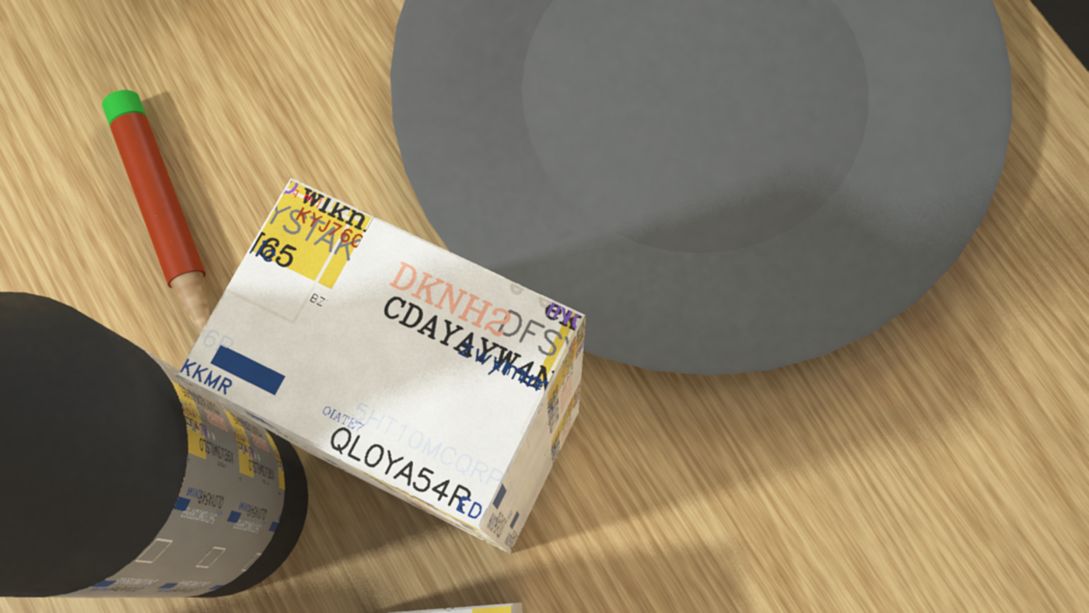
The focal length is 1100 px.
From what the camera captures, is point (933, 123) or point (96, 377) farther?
point (933, 123)

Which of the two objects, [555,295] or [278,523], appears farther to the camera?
[555,295]

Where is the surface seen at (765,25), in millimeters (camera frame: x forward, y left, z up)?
(500, -100, 127)

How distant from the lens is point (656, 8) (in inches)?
19.80

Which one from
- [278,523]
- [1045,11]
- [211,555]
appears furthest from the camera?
[1045,11]

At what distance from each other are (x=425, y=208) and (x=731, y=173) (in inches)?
5.27

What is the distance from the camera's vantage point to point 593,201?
1.574 ft

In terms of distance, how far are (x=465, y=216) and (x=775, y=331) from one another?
0.450 feet

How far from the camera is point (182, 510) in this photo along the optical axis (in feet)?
1.02

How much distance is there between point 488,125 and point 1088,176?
0.865 feet

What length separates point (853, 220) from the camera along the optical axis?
1.545 ft

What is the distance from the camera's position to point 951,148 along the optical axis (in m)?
0.47

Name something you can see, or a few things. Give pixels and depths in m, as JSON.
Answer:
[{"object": "marker", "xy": [158, 202], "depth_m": 0.470}]

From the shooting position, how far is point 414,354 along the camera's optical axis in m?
0.30

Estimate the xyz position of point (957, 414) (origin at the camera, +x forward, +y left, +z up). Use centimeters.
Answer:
(45.7, -17.1, -4.5)

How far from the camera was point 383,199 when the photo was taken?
0.49m

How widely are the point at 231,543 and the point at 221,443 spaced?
4.6 cm

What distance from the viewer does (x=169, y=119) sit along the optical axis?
0.50 m
